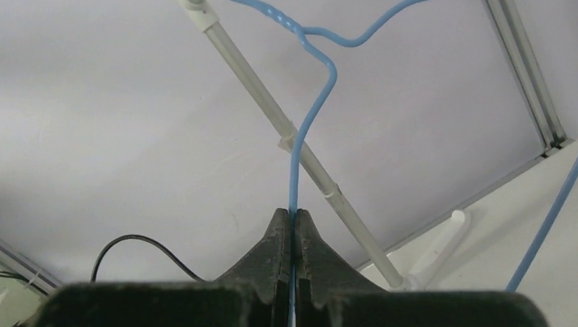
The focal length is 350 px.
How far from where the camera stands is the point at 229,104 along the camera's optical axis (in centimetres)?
63.5

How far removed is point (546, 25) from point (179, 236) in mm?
755

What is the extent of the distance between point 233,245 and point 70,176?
0.343 metres

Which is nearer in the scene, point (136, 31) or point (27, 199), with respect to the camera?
point (136, 31)

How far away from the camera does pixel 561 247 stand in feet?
1.575

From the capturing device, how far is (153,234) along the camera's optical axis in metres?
0.729

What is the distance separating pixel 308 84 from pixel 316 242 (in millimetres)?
551

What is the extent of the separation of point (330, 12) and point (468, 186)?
1.478ft

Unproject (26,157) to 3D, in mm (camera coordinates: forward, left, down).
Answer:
(654, 487, -11)

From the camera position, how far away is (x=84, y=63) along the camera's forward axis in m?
0.596

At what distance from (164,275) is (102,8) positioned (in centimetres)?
53.6

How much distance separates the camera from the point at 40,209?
695 millimetres

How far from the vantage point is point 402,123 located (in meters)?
0.664

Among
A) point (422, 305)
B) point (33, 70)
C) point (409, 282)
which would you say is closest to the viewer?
point (422, 305)

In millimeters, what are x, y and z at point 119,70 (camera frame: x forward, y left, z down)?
(604, 288, -157)

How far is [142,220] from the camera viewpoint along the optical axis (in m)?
0.716

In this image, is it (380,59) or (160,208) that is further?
(160,208)

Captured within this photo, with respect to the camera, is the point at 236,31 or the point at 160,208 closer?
the point at 236,31

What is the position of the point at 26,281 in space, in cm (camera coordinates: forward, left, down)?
(72.5, 54.7, 24.6)

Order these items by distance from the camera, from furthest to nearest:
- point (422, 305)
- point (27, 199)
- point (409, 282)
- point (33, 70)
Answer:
point (27, 199) > point (33, 70) > point (409, 282) > point (422, 305)

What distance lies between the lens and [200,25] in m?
0.368

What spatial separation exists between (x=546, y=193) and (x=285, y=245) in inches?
24.94

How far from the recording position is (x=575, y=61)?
51.7cm
